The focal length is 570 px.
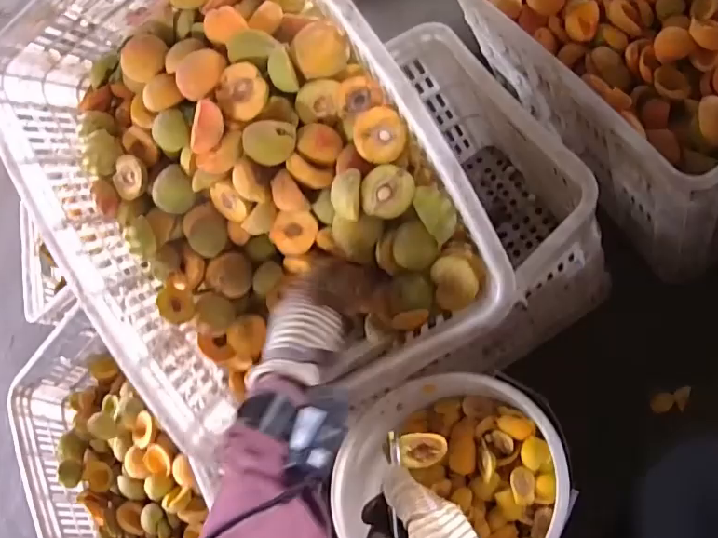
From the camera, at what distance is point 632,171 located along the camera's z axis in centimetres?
61.2

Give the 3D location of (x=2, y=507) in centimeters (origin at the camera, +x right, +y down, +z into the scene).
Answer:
(-94.6, 60.6, 119.9)

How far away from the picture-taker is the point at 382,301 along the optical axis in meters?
0.567

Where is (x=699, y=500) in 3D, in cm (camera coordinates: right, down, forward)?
(22.9, 14.7, 30.9)

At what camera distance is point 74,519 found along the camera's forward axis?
0.783 metres

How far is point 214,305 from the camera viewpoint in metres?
0.632

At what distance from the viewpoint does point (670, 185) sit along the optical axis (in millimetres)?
511

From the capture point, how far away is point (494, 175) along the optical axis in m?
0.890

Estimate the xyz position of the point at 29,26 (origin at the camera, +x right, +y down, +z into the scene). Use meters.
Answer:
(-0.339, -0.265, 0.490)

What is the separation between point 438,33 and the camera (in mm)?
698

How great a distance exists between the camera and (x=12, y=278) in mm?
1457

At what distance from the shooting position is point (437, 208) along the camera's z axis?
523 mm
